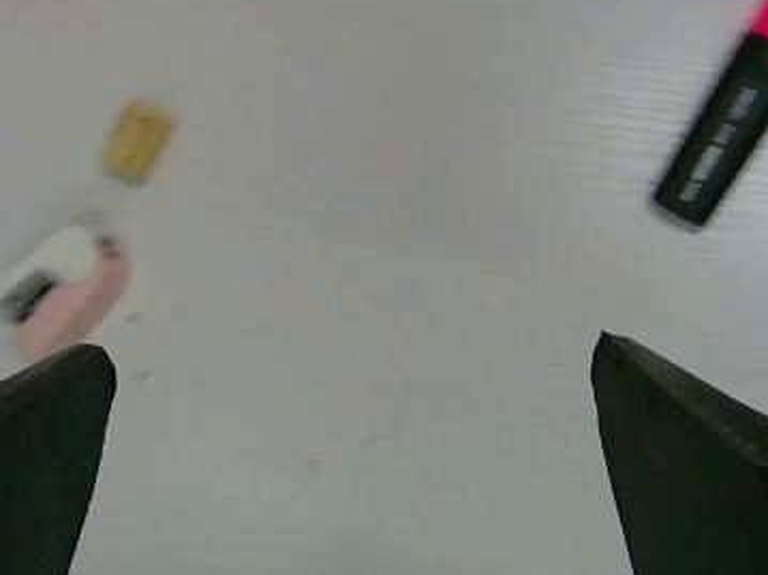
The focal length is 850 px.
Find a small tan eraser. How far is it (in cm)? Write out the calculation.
Location: (142, 131)
Edges: (118, 174), (155, 106)
Size in pixels = √((155 − 118)² + (174 − 106)²) = 77 px
Physical size ≈ 3.5 cm
Depth = focal length × physical size / size in pixels = 850 × 3.5 / 77 = 38.6 cm
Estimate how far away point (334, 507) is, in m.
0.352
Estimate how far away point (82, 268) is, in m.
0.369
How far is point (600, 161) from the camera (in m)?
0.342
